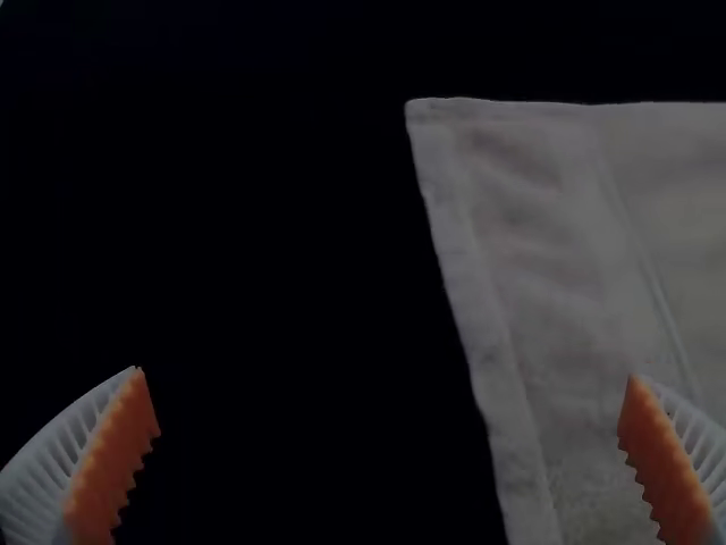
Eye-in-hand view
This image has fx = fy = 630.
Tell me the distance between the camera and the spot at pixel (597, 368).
8.5 in
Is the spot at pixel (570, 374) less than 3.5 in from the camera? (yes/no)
no
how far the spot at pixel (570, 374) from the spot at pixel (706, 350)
2.5 in
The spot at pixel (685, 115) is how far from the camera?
11.3 in
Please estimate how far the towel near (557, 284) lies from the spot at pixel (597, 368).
1.5 in
